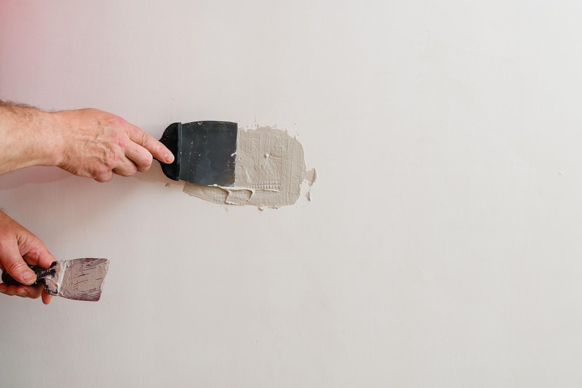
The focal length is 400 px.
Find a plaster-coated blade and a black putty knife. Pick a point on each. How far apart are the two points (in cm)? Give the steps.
Plaster-coated blade: pixel (78, 279), depth ≈ 57.8 cm
Black putty knife: pixel (202, 152), depth ≈ 62.5 cm
Difference across the image ≈ 25.2 cm
Depth difference = 62.5 - 57.8 = 4.7 cm
Distance = sqrt(difference across the image^2 + depth difference^2) = sqrt(25.2^2 + 4.7^2) = 25.6 cm
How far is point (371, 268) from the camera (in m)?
0.62
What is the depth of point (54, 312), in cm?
69.1
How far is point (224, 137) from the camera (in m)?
0.63
